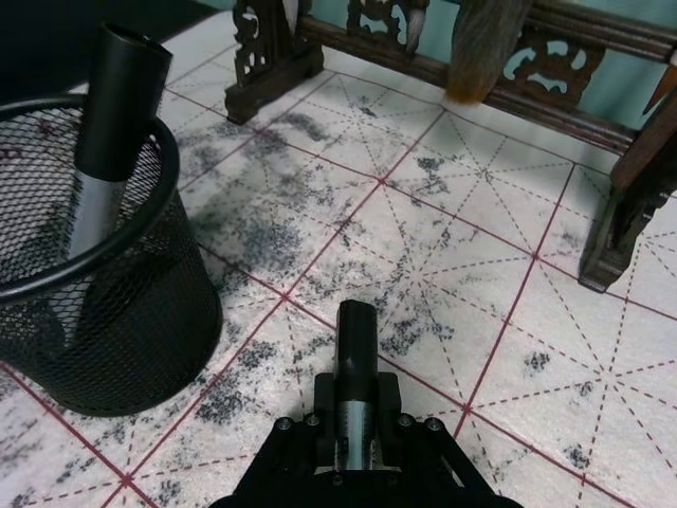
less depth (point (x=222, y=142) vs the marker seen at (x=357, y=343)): The marker seen at (x=357, y=343).
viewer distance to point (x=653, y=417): 0.177 metres.
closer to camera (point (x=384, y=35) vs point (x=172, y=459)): Point (x=172, y=459).
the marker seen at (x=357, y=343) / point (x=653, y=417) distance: 0.133 metres.
